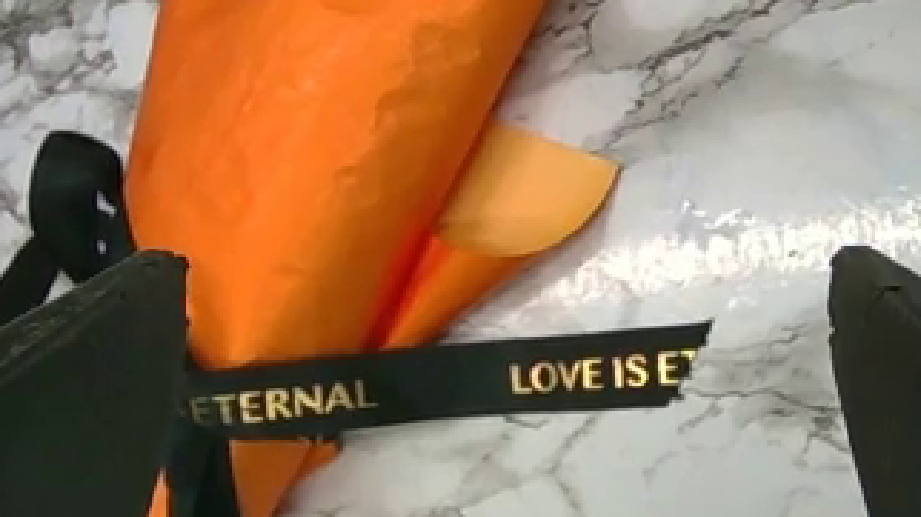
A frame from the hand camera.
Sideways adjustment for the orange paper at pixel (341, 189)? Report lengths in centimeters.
Left by 6 cm.
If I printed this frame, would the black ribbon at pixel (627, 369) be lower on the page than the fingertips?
Yes.
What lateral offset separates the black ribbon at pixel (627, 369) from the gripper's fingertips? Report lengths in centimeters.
Right by 3 cm.
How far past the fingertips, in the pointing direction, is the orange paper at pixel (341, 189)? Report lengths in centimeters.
14 cm.
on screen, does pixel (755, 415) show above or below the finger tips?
Below.
